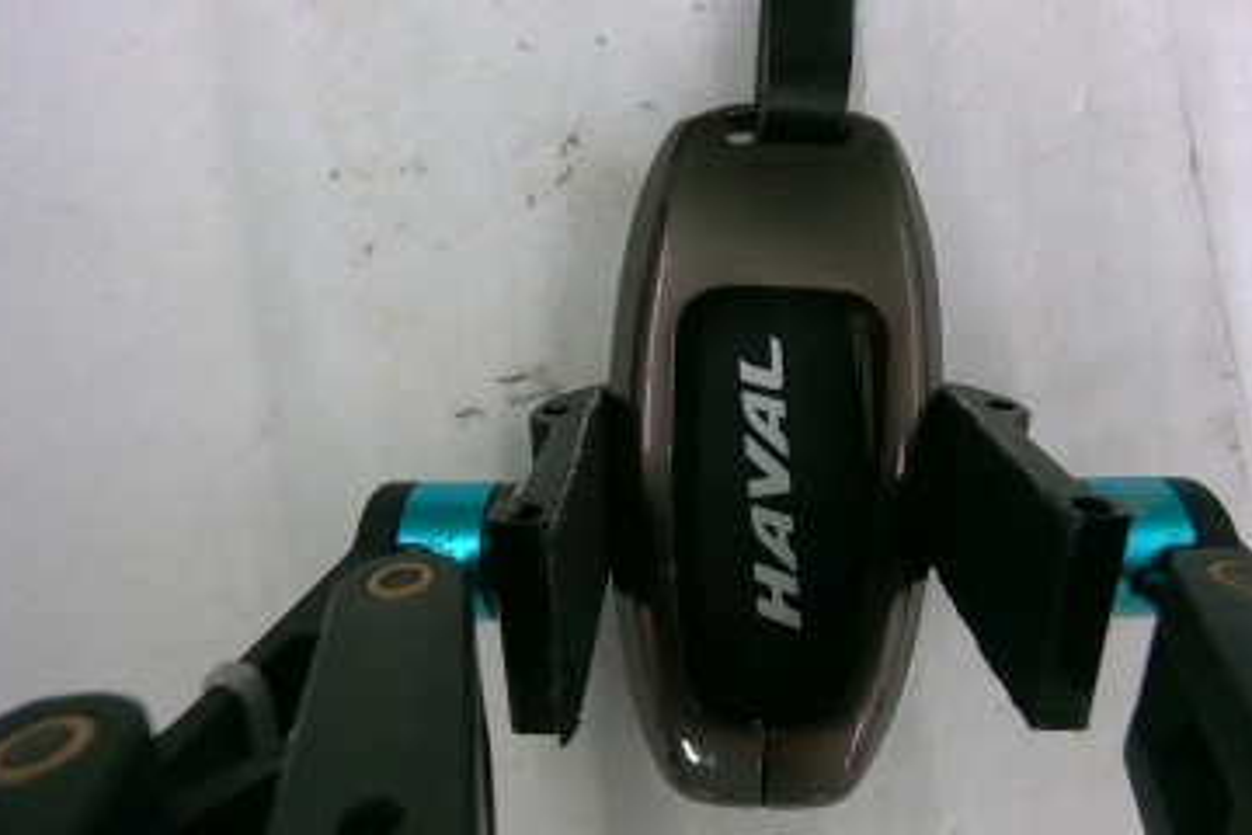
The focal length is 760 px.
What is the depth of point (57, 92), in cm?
10.8
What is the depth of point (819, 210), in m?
0.081
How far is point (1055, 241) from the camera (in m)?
0.109
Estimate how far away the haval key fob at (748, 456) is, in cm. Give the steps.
Physical size ≈ 3.0 cm
Edge pixels: (626, 449), (904, 466)
Size in pixels = √((904 − 626)² + (466 − 449)²) = 279 px
Distance = focal length × physical size ÷ size in pixels = 760 × 3.0 ÷ 279 = 8.2 cm
